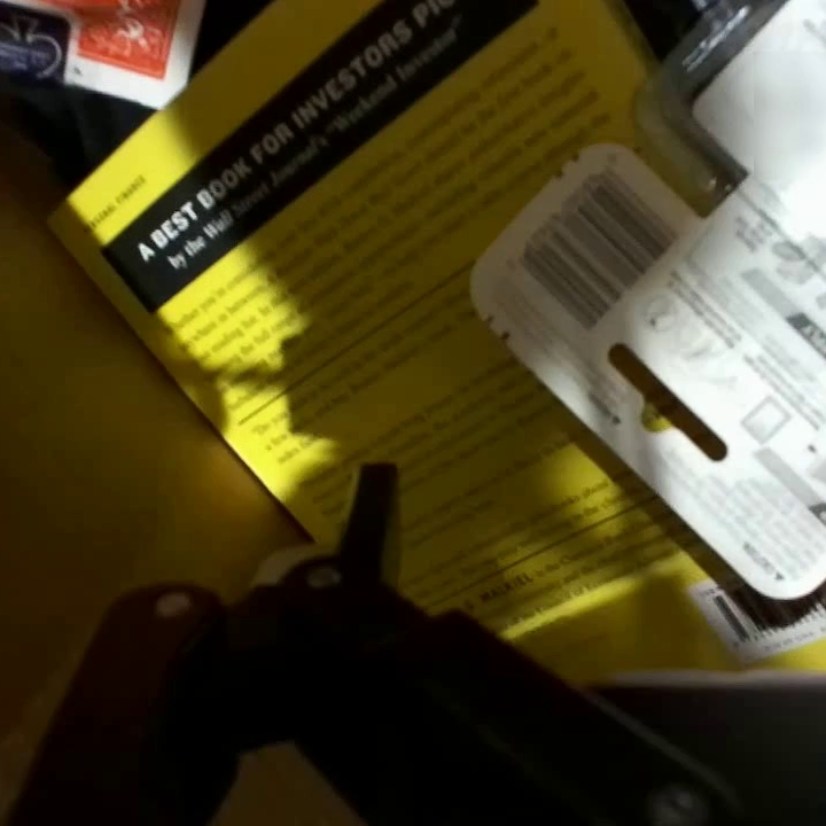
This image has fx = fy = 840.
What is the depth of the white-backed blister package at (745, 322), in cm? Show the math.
Actual size ≈ 6.2 cm
Edges: (618, 453), (817, 250)
Size in pixels = √((817 - 618)² + (453 - 250)²) = 284 px
Distance from the camera = focal length × actual size / size in pixels = 840 × 6.2 / 284 = 18.3 cm
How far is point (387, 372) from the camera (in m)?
0.21
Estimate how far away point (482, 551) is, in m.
0.22
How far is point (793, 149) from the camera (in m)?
0.18
